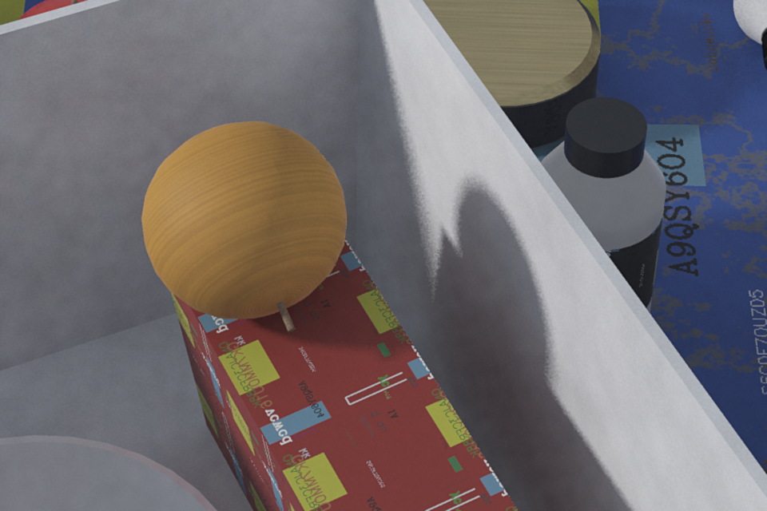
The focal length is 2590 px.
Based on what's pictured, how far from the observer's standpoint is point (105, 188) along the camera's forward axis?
0.95 metres

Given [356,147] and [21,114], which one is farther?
[356,147]

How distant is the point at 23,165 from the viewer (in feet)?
3.05

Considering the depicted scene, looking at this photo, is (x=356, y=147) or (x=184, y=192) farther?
(x=356, y=147)

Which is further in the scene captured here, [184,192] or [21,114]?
[21,114]

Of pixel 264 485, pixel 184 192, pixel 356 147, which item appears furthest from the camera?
pixel 356 147

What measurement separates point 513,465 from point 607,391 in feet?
0.38

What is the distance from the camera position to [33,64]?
0.90 meters

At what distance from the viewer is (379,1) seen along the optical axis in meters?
0.93

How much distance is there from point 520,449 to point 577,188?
3.98 inches

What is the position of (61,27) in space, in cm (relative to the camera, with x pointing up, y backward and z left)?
(7.9, -89.1, 11.1)

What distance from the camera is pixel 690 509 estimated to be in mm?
803

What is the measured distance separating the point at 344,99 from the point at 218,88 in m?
0.06

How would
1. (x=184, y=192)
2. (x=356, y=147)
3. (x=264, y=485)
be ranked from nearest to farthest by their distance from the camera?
(x=184, y=192), (x=264, y=485), (x=356, y=147)

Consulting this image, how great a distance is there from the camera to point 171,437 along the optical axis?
0.98 m

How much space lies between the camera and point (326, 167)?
2.806 ft

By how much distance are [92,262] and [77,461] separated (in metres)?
0.09

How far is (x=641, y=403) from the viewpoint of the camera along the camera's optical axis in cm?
81.3

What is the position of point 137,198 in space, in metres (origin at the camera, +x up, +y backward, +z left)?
(0.021, -0.966, 0.092)

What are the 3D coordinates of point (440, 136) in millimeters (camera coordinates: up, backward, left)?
(42, -909, -20)

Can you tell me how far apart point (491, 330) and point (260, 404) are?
0.10m

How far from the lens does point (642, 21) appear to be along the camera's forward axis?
3.767 feet

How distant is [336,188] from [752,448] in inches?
8.71
